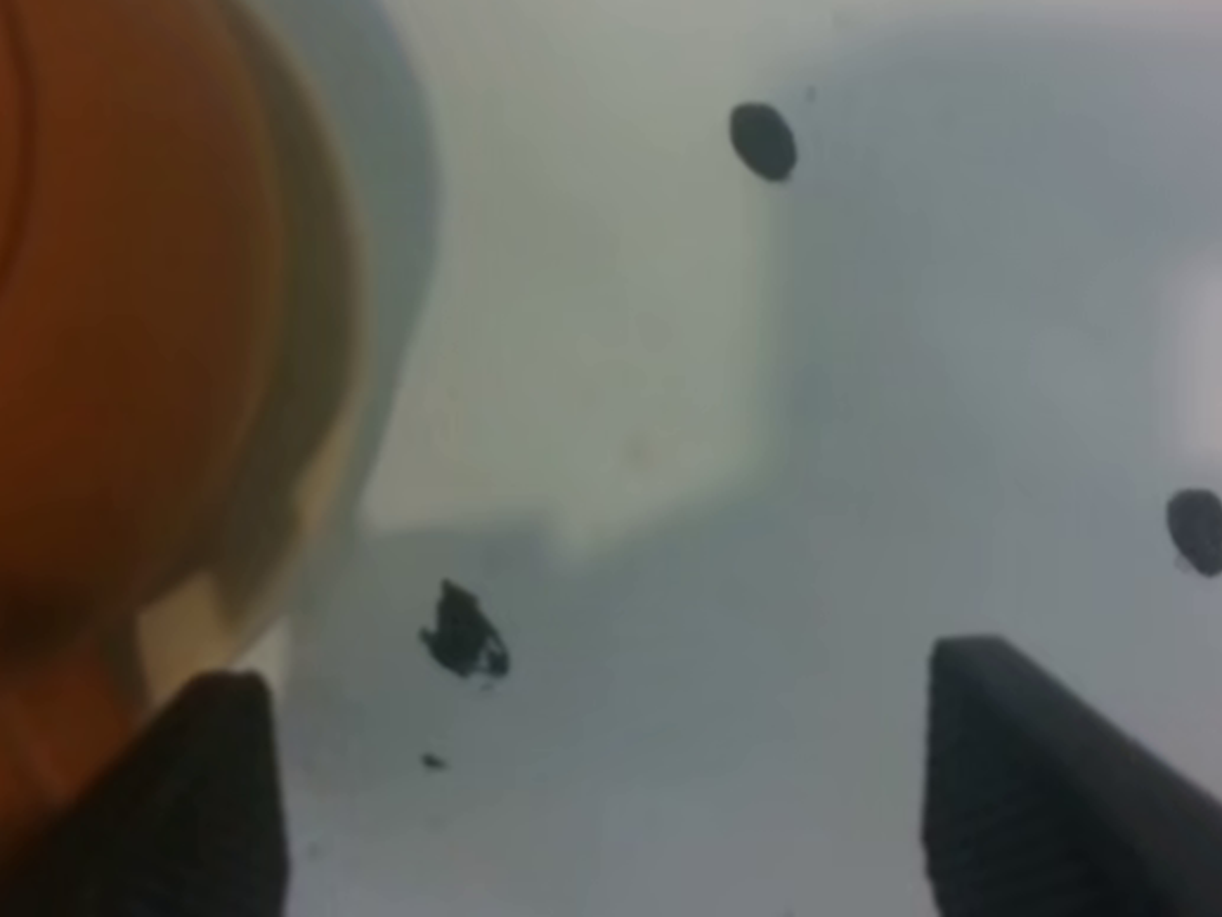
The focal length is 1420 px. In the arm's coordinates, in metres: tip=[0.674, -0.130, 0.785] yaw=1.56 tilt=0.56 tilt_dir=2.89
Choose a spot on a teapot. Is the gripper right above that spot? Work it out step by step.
Teapot: pixel (8, 256)
Spot straight below the gripper: (512, 686)
Error right in the picture ≈ -0.044 m
Error up in the picture ≈ 0.037 m
Picture right, in the arm's axes = (cos(yaw), sin(yaw)) = (cos(1.56), sin(1.56)) = (0.011, 1.000)
Picture up, in the arm's axes = (-sin(yaw), cos(yaw)) = (-1.000, 0.011)
Move = error right × picture right + error up × picture up = -0.044 × (0.011, 1.000) + 0.037 × (-1.000, 0.011) = (-0.037, -0.044) m
Target = tip + move = (0.674, -0.130) + (-0.037, -0.044) = (0.637, -0.174) m
Length of the move = √((-0.037)² + (-0.044)²) = 0.057 m
Lined up (within 0.02 m)? 0.057 ≥ 0.02, so no
